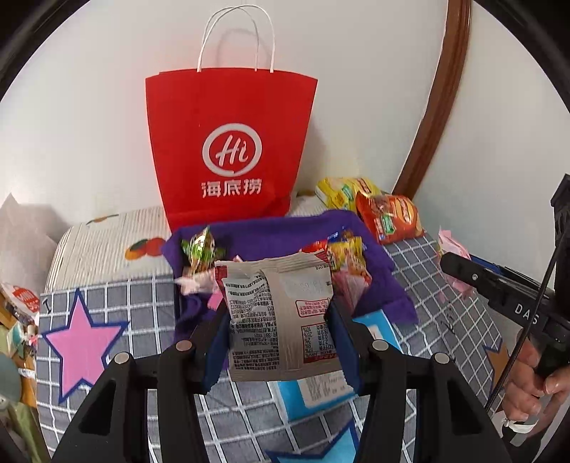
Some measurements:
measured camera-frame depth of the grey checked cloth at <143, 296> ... 0.27 meters.
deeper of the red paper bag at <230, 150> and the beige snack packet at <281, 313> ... The red paper bag.
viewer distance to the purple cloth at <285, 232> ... 0.38 meters.
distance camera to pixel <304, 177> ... 0.51 meters.
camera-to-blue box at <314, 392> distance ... 0.18 meters.
